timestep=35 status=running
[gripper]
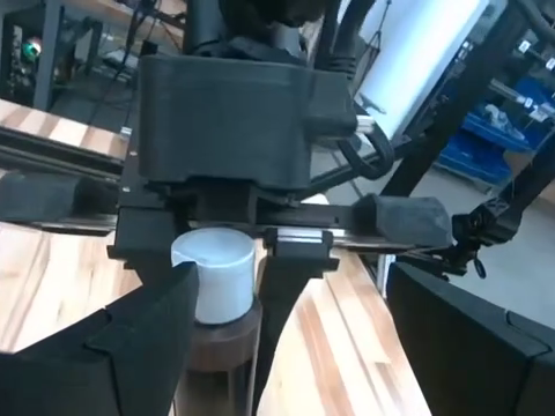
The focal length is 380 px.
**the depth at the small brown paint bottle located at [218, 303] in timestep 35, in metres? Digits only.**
0.11

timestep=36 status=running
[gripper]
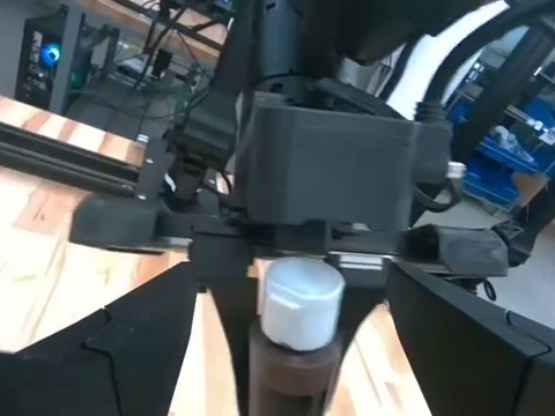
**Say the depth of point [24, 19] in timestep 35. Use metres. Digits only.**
1.95

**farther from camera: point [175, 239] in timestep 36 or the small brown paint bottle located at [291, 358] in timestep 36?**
point [175, 239] in timestep 36

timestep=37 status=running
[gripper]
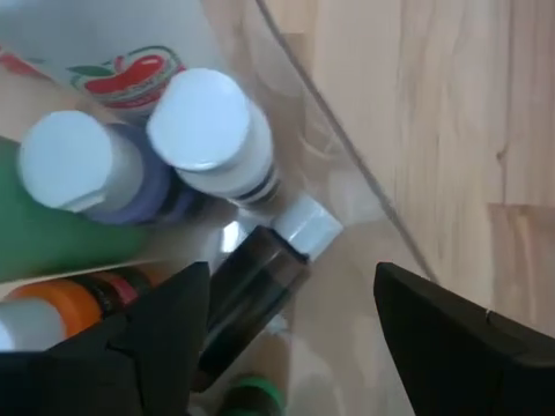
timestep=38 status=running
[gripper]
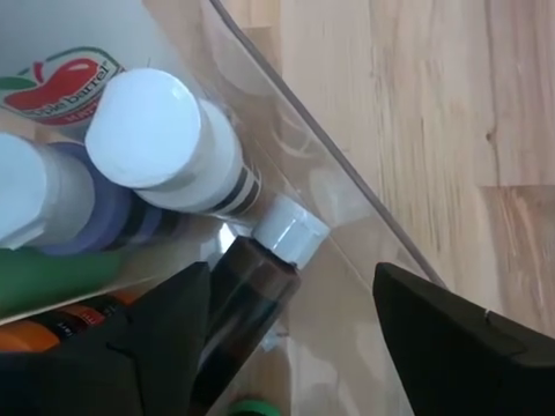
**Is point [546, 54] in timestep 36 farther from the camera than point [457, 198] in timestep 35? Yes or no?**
No.

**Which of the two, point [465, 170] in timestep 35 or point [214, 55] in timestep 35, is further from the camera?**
point [465, 170] in timestep 35

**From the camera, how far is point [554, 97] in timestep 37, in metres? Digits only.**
0.19

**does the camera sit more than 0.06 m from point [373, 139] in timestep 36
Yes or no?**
Yes.

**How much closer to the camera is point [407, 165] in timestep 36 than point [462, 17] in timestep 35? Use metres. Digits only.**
3.81

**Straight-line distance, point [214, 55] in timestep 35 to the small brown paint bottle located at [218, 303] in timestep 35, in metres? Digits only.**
0.11

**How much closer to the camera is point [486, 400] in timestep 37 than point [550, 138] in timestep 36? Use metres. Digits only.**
4.74

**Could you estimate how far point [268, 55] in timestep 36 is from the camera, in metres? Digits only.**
0.17

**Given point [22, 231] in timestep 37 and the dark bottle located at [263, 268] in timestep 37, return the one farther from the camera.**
dark bottle located at [263, 268] in timestep 37

